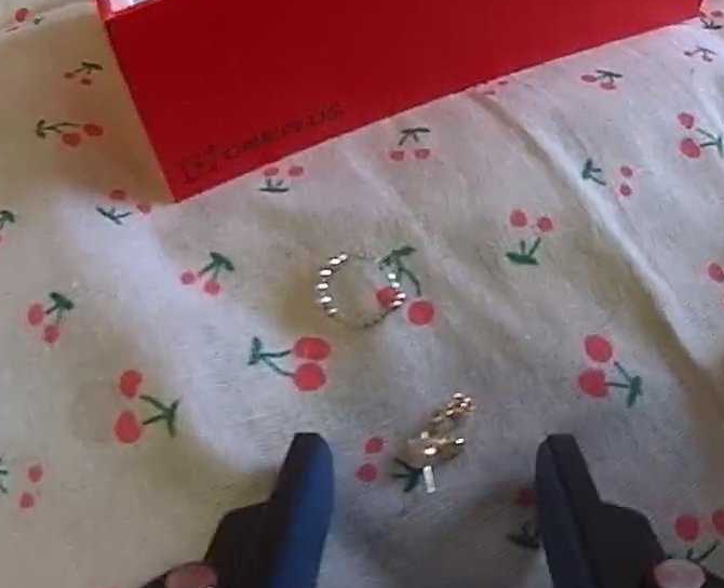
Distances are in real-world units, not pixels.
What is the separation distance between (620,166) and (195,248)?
104 mm

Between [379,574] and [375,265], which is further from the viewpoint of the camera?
[375,265]

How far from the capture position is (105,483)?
119mm

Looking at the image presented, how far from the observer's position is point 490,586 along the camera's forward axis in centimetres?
11.2

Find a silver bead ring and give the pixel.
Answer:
(358,291)

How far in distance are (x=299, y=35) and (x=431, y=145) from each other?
0.145 feet

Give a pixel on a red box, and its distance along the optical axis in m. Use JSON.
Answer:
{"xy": [414, 39], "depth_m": 0.149}

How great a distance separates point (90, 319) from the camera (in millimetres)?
135

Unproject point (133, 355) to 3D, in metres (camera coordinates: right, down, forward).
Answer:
(-0.047, 0.013, 0.132)

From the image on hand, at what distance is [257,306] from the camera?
142 millimetres

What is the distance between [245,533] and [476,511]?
0.158ft

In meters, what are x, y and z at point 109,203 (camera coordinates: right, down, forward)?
(-0.061, -0.021, 0.151)

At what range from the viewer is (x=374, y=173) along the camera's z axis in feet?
0.517

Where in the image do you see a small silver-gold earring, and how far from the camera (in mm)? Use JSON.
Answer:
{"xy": [443, 435], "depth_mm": 127}

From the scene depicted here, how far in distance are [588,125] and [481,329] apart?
6.4 cm

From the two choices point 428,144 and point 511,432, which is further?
point 428,144

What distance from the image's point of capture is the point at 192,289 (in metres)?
0.143

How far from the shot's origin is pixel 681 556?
0.110m

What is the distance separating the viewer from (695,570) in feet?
0.241

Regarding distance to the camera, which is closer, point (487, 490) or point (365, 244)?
point (487, 490)
